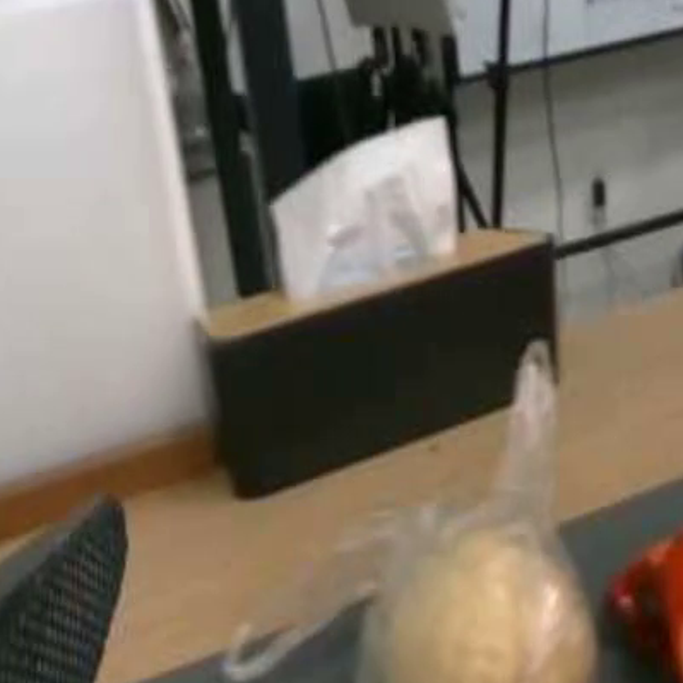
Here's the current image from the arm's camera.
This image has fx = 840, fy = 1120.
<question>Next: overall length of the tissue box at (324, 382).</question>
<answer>around 0.222 metres</answer>
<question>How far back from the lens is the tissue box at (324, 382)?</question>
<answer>around 0.495 metres</answer>
